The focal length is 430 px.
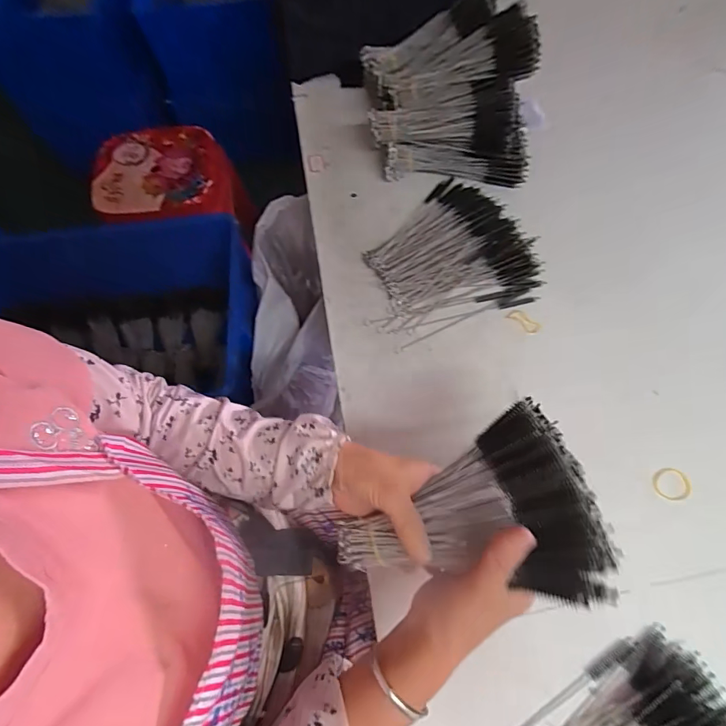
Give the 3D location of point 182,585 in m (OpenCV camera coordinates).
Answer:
(-0.107, 0.134, 0.255)

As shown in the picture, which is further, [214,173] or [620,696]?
[214,173]

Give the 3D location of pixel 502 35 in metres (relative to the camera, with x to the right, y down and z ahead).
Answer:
(0.188, -0.428, 0.607)

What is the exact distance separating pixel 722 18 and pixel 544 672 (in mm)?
1185

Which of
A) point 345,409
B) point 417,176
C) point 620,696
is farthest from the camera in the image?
point 417,176

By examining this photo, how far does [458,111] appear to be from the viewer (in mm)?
638

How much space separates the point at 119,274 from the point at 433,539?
0.98m

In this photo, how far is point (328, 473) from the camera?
348mm

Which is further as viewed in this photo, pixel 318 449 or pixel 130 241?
pixel 130 241

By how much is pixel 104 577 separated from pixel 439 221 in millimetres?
556

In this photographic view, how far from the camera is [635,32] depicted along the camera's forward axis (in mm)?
853

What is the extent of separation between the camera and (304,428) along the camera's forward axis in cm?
37.0

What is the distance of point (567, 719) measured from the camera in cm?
33.5

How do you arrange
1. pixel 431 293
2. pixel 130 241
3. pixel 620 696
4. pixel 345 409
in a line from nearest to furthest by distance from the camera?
pixel 620 696 < pixel 345 409 < pixel 431 293 < pixel 130 241

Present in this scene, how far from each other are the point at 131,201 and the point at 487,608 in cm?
106.0

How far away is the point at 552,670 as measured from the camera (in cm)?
35.9

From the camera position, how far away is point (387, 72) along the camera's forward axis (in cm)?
72.5

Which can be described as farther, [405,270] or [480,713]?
[405,270]

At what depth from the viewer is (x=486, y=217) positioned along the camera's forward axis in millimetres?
607

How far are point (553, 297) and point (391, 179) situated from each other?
30.3 cm

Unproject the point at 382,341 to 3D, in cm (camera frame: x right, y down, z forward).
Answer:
(2.7, -2.4, 54.6)

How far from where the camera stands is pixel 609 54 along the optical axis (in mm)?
858
